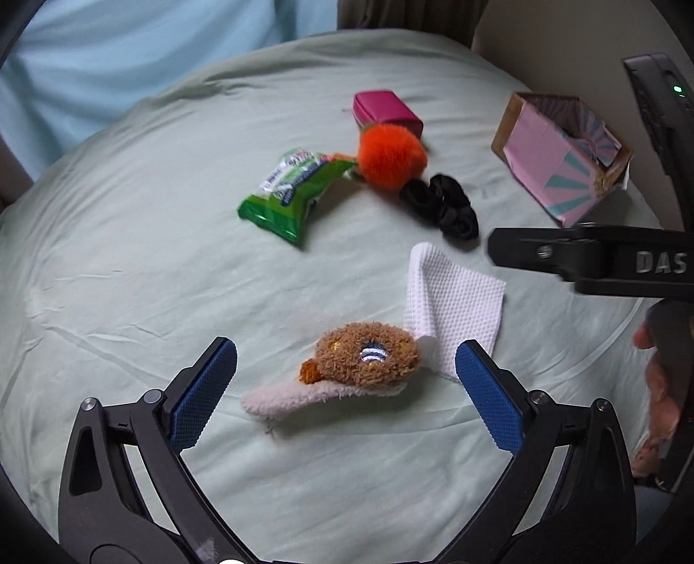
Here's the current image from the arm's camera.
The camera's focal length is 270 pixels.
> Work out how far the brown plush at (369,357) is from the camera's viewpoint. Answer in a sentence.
I'd say 154 mm.
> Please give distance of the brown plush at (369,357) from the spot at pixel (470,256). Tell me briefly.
Roughly 154 mm in a straight line.
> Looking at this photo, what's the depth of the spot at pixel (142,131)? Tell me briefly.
Roughly 343 mm from the viewpoint.
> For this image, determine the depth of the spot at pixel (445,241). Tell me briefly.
About 250 mm.
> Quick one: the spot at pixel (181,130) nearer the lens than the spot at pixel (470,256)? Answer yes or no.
no
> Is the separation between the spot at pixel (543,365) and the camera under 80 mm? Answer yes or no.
no
